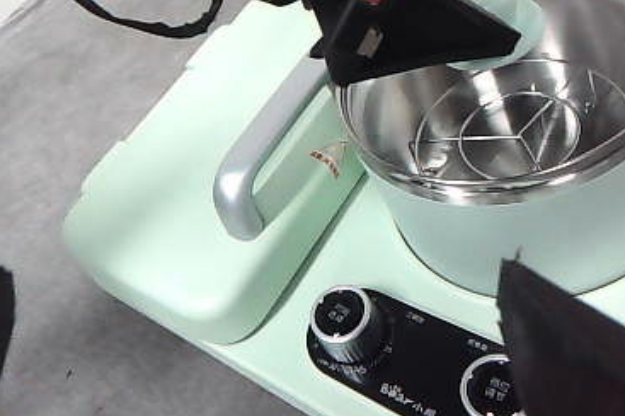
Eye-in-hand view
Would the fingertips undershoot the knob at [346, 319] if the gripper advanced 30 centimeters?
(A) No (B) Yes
A
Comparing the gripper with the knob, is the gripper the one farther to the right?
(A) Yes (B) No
B
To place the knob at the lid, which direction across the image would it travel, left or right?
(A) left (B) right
B
